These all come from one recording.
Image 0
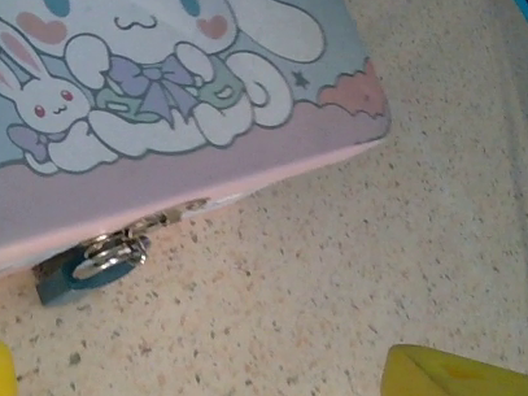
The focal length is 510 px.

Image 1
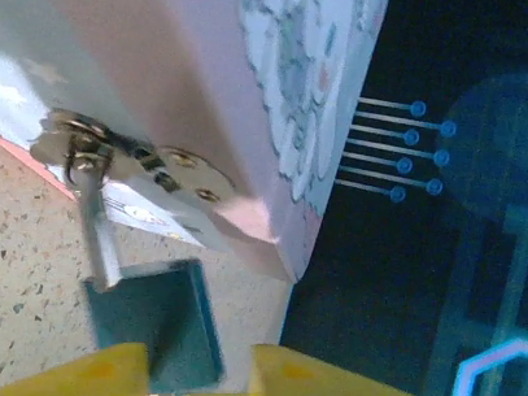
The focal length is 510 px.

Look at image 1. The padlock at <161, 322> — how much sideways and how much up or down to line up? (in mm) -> 7 mm to the left / 7 mm up
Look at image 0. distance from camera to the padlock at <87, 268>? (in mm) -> 128 mm
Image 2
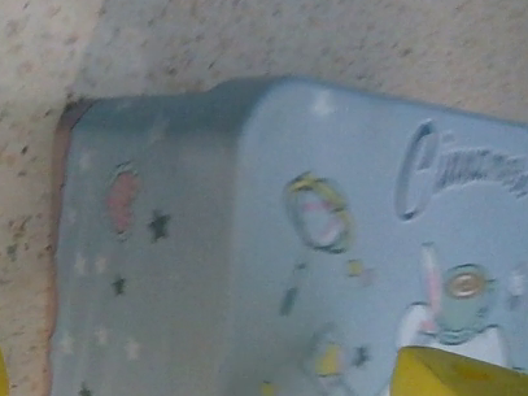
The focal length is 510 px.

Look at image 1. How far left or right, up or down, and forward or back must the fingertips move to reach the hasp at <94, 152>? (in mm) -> 19 mm to the left / 37 mm up / 16 mm forward
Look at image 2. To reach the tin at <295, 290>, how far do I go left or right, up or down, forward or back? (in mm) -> 17 mm to the right / 15 mm up / 5 mm forward
